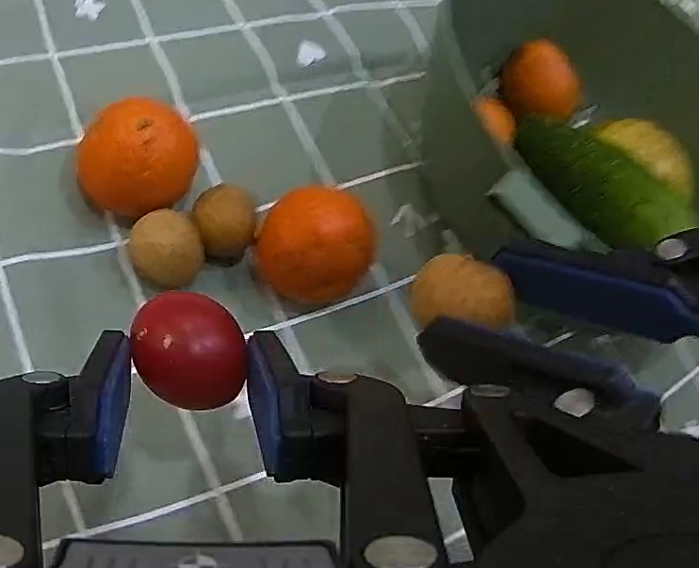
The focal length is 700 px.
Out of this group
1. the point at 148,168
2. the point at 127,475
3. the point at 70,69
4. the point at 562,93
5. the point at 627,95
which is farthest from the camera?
the point at 627,95

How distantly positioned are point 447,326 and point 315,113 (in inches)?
7.05

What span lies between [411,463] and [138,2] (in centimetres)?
29.6

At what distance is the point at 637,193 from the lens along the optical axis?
0.746ft

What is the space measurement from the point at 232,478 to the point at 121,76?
17.8 centimetres

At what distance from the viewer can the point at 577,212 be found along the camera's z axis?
0.816 feet

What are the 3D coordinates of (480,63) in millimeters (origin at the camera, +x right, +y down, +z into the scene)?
(71, -110, 346)

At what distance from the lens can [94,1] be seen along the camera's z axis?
300 mm

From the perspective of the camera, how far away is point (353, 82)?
332mm

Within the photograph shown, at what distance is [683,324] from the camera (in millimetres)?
146

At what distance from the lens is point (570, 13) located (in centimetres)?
34.0

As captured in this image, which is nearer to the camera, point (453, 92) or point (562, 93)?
point (453, 92)

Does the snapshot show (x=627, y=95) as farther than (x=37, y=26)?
Yes

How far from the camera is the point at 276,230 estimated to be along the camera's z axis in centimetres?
24.5

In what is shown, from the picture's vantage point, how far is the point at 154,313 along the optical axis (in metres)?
0.151

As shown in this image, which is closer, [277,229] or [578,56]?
[277,229]

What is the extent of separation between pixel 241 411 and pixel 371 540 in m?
0.179

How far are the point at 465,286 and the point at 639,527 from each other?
0.347 ft

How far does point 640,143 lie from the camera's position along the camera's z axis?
298 millimetres

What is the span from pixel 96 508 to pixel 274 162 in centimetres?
16.0

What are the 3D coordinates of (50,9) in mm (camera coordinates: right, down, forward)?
(-139, -129, 291)

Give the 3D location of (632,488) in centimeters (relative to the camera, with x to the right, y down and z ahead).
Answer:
(3.3, 2.4, 7.5)

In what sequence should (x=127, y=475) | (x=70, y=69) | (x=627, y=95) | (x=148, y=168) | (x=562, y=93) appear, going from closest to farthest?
(x=127, y=475), (x=148, y=168), (x=70, y=69), (x=562, y=93), (x=627, y=95)
